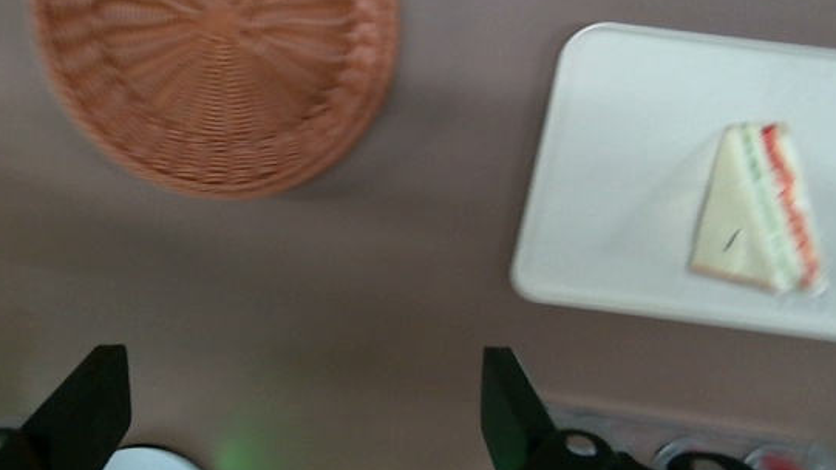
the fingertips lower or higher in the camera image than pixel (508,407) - Higher.
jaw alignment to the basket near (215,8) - Left 0.104m, up 0.124m.
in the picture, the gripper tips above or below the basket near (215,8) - Below.
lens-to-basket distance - 0.508m.
